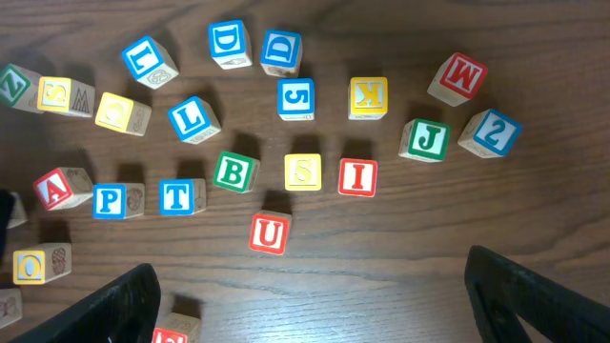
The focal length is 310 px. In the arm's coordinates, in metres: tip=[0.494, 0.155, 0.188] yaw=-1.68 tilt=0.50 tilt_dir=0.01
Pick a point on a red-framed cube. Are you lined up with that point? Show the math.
Red-framed cube: pixel (356, 170)
Going straight down, the gripper lands at: (317, 222)
Offset right in the image ~ 0.033 m
Offset up in the image ~ 0.047 m
Image right, in the arm's axes = (cos(yaw), sin(yaw)) = (cos(-1.68), sin(-1.68)) = (-0.109, -0.994)
Image up, in the arm's axes = (-sin(yaw), cos(yaw)) = (0.994, -0.109)
Move = offset right * image right + offset up * image up = 0.033 * (-0.109, -0.994) + 0.047 * (0.994, -0.109) = (0.043, -0.038) m
Goal = tip + move = (0.494, 0.155) + (0.043, -0.038) = (0.537, 0.117) m
Length of the move = sqrt(0.043**2 + (-0.038)**2) = 0.057 m
Lined up (within 0.02 m)? 0.057 >= 0.02, so no
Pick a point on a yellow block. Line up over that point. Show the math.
Yellow block: pixel (301, 163)
Going straight down, the gripper lands at: (317, 222)
Offset right in the image ~ -0.012 m
Offset up in the image ~ 0.052 m
Image right, in the arm's axes = (cos(yaw), sin(yaw)) = (cos(-1.68), sin(-1.68)) = (-0.109, -0.994)
Image up, in the arm's axes = (-sin(yaw), cos(yaw)) = (0.994, -0.109)
Move = offset right * image right + offset up * image up = -0.012 * (-0.109, -0.994) + 0.052 * (0.994, -0.109) = (0.053, 0.006) m
Goal = tip + move = (0.494, 0.155) + (0.053, 0.006) = (0.547, 0.161) m
Length of the move = sqrt(0.053**2 + 0.006**2) = 0.053 m
Lined up already (within 0.02 m)? 0.053 >= 0.02, so no
